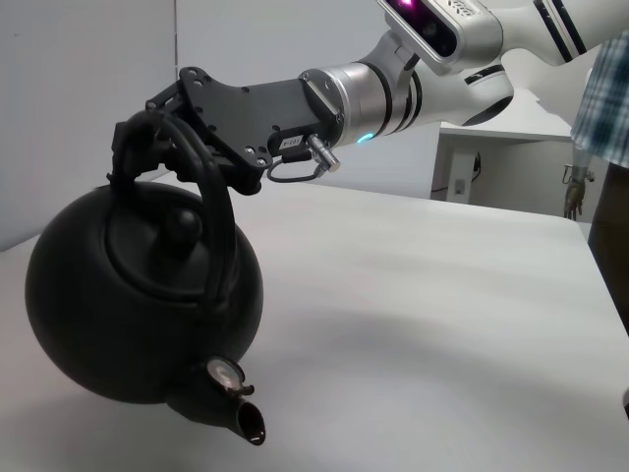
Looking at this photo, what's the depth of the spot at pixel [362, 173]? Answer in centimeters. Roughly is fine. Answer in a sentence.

The spot at pixel [362, 173] sits 91 cm from the camera.

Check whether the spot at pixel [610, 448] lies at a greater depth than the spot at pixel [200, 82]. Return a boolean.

True

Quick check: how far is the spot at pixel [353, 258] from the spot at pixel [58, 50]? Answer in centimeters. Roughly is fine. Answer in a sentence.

The distance separating the spot at pixel [353, 258] and the spot at pixel [58, 50] is roughly 39 cm.

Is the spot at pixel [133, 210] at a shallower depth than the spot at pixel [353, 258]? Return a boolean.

True

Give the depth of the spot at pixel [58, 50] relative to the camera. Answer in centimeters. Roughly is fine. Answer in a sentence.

The depth of the spot at pixel [58, 50] is 65 cm.

